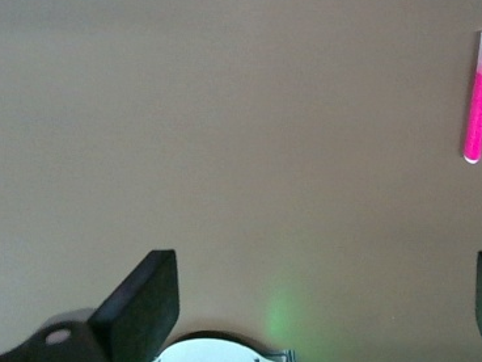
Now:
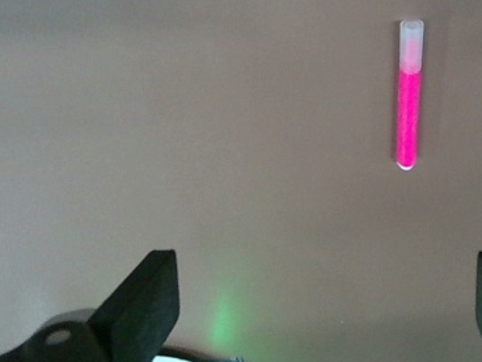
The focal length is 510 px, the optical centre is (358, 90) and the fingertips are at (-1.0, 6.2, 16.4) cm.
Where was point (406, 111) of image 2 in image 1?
[478, 109]
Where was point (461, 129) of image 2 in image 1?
out of view
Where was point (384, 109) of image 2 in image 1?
[459, 107]
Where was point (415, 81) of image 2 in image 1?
out of view
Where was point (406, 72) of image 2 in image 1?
out of view
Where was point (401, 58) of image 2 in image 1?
[479, 62]
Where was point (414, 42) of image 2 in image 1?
out of view
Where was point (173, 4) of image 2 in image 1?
[303, 7]
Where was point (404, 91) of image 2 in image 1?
[478, 91]
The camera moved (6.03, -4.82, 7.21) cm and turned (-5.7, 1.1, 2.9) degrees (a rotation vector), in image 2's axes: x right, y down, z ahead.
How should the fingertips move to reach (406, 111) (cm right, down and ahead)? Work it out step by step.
Same point in image 1: (478, 109)
Lens distortion: small
Corrected for the turn = (478, 109) rotated by (5.7, -1.1, -2.9) degrees = (467, 52)
Shift in x = 467 - 406 = 61 px
Pixels from centre = 467 - 358 = 109 px
Depth = (focal length · move right - pixels from centre · move ahead) / shift = (510 · 6.03 - 109 · 7.21) / 61 = (3075.3 - 785.89) / 61 = 2289.41 / 61 = 37.5 cm
Right of the camera = (x - centre x) · depth / focal length = (406 - 358) · 37.5 / 510 = 3.5 cm
Down from the camera = (y - centre y) · depth / focal length = (111 - 90) · 37.5 / 510 = 1.5 cm
Offset = (right, down, depth) - fingertips = (3.5, 1.5, 37.5) - (-1.0, 6.2, 16.4) = (4.5, -4.7, 21.1) cm
Would closing now pinch that exact spot? no
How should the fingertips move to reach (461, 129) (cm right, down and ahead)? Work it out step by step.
Same point in image 1: out of view, so can't triangulate
Depth by eye ≈ 40.0 cm
Right of the camera = (x - centre x) · depth / focal length = (461 - 358) · 40.0 / 510 = 8.1 cm
Down from the camera = (y - centre y) · depth / focal length = (129 - 90) · 40.0 / 510 = 3.1 cm
Offset = (right, down, depth) - fingertips = (8.1, 3.1, 40.0) - (-1.0, 6.2, 16.4) = (9.1, -3.1, 23.6) cm
Would closing now pinch that exact spot? no
